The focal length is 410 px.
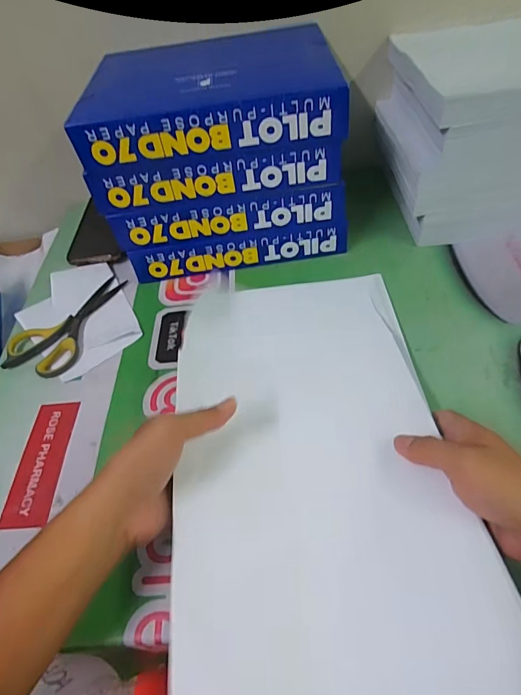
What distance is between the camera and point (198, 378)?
368mm

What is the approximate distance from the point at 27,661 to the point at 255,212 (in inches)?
17.27

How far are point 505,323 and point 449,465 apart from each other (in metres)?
0.242

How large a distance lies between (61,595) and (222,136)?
1.324 feet

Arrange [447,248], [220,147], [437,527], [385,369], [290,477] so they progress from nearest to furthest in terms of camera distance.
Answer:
[437,527]
[290,477]
[385,369]
[220,147]
[447,248]

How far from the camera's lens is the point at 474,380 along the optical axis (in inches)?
16.09

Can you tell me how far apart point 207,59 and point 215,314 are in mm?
302

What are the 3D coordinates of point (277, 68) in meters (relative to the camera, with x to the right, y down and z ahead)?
(0.018, -0.285, 0.423)

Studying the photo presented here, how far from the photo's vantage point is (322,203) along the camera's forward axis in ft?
1.582

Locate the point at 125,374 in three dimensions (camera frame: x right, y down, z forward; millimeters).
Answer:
(-148, 29, 452)

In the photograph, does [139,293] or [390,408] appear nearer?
[390,408]

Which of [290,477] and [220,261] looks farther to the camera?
[220,261]

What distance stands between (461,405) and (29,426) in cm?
42.7

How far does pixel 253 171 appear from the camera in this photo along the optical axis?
44.6 cm

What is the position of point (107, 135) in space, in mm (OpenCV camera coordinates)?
(-150, -207, 403)

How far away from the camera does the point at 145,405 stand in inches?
16.52

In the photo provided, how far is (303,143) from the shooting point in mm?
423

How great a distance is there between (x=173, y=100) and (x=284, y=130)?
11.3 centimetres

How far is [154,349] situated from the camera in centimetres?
47.1

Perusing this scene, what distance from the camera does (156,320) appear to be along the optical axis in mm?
500

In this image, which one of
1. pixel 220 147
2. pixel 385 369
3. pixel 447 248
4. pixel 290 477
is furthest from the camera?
pixel 447 248

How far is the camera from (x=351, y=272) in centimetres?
51.5
